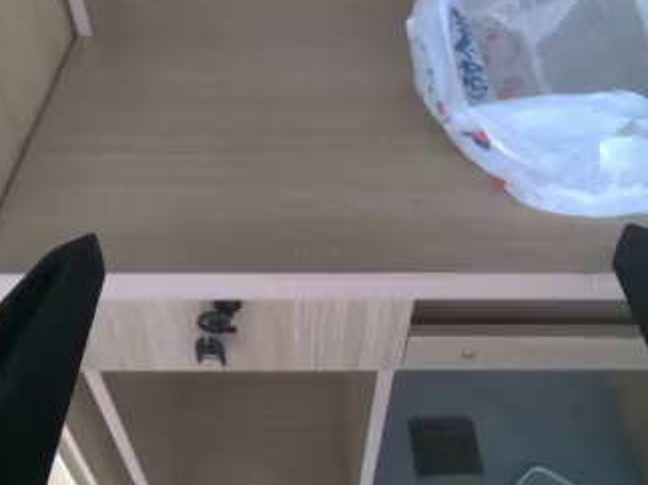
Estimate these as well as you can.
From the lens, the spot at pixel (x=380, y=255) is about 480 mm away.
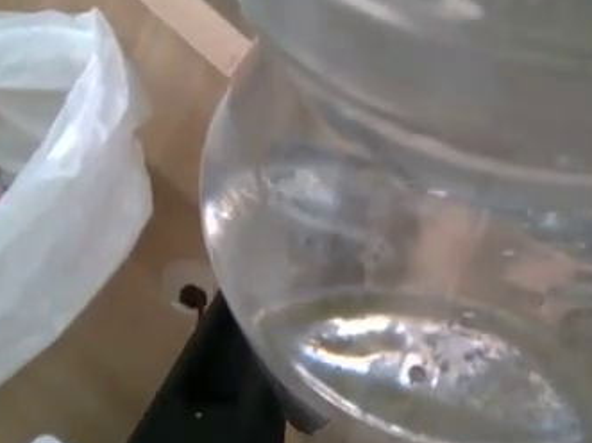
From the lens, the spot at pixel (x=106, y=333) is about 467 mm away.
